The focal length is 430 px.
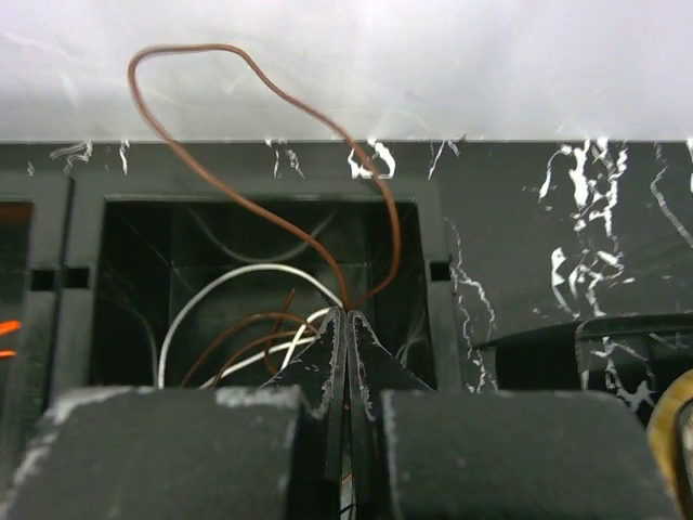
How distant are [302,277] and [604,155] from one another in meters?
0.206

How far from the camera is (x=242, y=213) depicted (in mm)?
148

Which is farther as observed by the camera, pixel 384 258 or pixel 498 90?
pixel 498 90

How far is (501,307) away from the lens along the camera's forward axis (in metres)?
0.226

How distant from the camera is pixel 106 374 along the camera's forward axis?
0.128m

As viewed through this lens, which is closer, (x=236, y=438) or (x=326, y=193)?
(x=236, y=438)

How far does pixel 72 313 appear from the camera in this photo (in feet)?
0.394

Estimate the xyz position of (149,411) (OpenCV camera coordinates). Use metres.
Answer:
(-0.016, 0.012, 0.034)

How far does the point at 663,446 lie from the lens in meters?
0.032

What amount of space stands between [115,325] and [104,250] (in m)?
0.025

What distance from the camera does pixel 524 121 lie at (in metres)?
0.239

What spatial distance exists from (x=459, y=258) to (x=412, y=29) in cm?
11.5

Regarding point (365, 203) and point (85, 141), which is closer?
point (365, 203)

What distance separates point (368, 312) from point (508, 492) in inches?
6.96

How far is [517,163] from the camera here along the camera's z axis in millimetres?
253

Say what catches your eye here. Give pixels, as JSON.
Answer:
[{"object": "white wire", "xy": [212, 284]}]

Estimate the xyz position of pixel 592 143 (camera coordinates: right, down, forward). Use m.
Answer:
(0.153, -0.076, 0.265)

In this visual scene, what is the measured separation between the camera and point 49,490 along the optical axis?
0.099 feet
